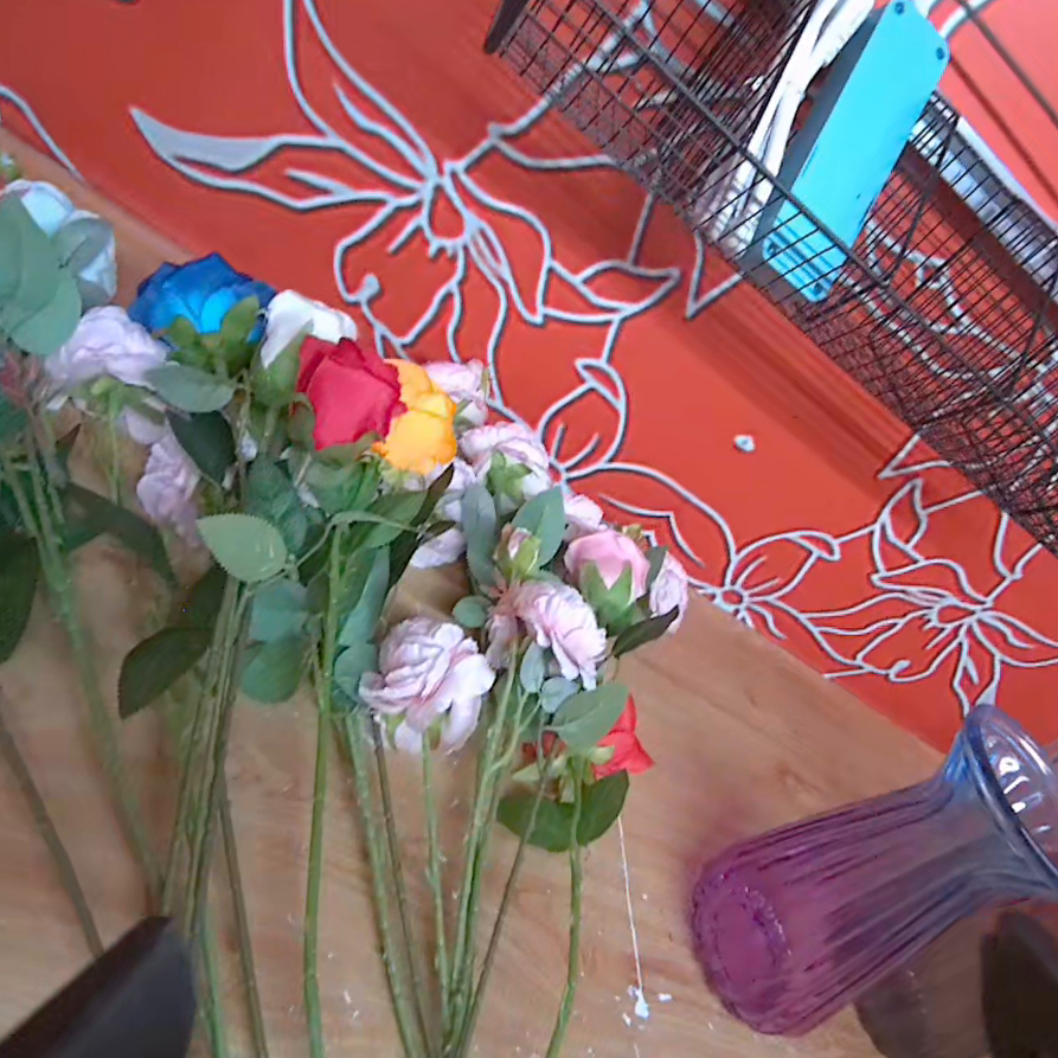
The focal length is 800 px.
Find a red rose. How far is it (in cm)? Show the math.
Position in the image: (351, 386)
Edges: (339, 341), (360, 439)
Size in pixels = sqrt((360 - 339)^2 + (439 - 341)^2) = 100 px
Actual size ≈ 4.9 cm
Distance = focal length * actual size / size in pixels = 800 * 4.9 / 100 = 39.2 cm
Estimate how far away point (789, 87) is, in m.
0.414
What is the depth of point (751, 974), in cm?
46.0
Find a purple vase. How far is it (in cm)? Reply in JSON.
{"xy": [825, 899], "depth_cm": 43.4}
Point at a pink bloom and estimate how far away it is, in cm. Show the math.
Position in the image: (430, 683)
Edges: (380, 662), (479, 712)
Size in pixels = sqrt((479 - 380)^2 + (712 - 662)^2) = 111 px
Actual size ≈ 6.2 cm
Distance = focal length * actual size / size in pixels = 800 * 6.2 / 111 = 44.7 cm
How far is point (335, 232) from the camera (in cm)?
57.5
